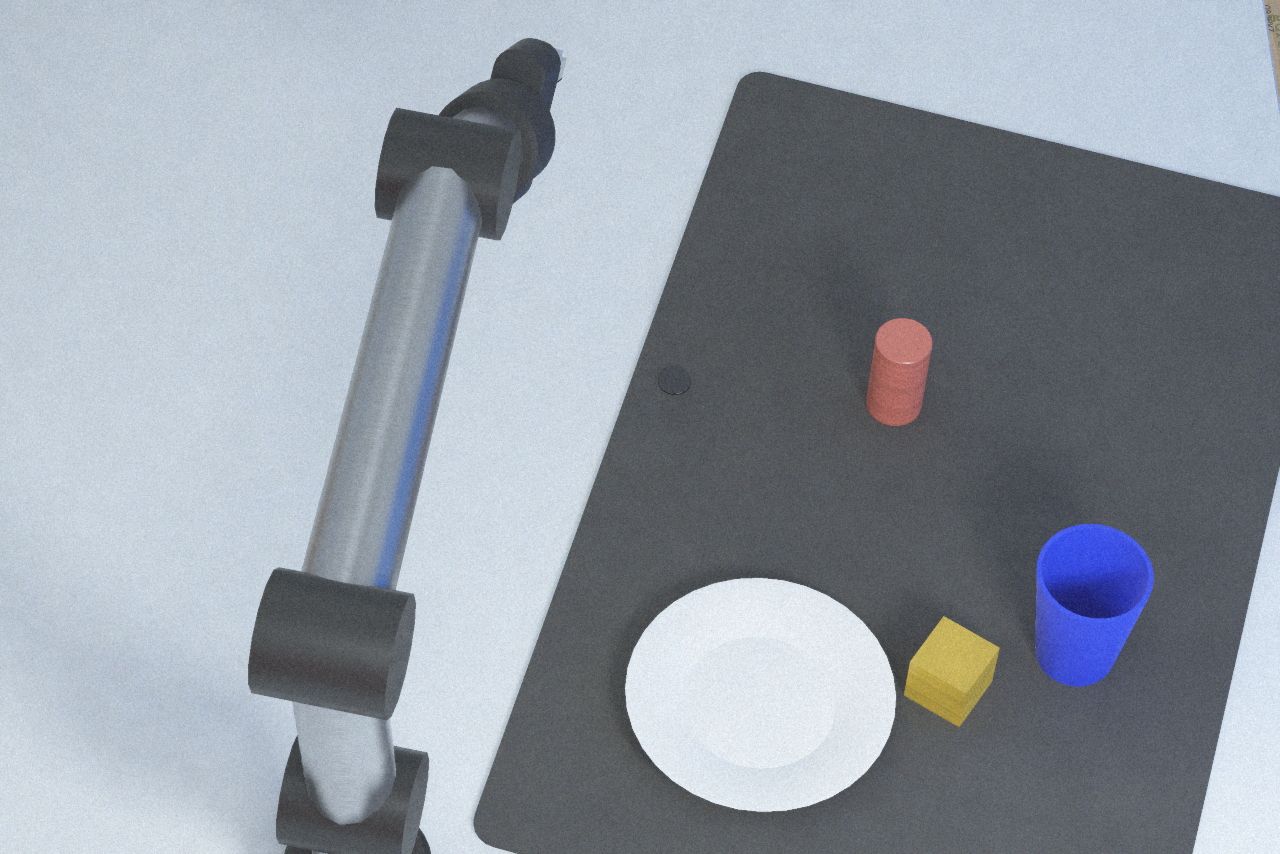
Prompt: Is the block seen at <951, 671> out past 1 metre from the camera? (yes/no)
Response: yes

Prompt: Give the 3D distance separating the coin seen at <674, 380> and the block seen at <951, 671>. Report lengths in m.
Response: around 0.31 metres

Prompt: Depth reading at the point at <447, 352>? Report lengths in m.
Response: around 2.08 metres

